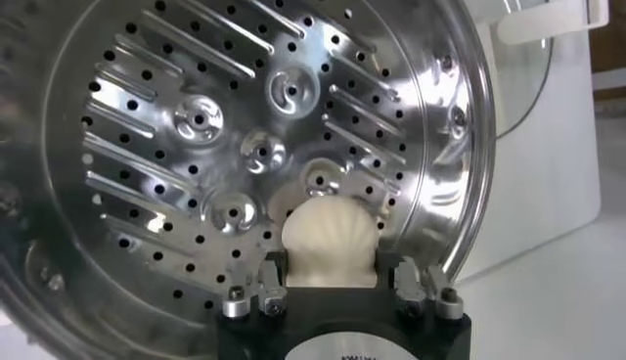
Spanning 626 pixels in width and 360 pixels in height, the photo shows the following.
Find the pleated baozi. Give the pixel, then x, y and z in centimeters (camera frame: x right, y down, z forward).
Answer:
(332, 244), at (1.1, 4.2, 22.7)

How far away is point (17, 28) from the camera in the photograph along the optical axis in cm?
17.6

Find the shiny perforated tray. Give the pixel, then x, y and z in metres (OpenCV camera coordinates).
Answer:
(177, 148), at (-0.100, -0.025, 0.232)

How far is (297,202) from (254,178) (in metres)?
0.039

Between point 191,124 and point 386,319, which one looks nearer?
point 386,319

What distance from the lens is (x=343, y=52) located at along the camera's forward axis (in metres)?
0.253

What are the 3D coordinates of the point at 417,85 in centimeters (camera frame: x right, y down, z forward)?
(8.4, -8.2, 27.0)

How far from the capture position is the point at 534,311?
377 mm

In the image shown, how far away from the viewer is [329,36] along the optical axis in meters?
0.248

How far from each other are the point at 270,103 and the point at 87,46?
0.121 metres

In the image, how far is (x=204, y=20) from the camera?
8.77 inches

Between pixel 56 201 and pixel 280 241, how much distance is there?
0.153 m

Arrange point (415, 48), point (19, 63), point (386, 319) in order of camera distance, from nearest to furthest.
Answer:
point (386, 319)
point (19, 63)
point (415, 48)

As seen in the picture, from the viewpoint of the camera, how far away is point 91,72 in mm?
209

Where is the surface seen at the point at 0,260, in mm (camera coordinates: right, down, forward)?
(-155, 38, 158)

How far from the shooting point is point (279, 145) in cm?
25.1

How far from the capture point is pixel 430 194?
27.1cm

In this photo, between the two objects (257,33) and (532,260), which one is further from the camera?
(532,260)

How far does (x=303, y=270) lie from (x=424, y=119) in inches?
6.29
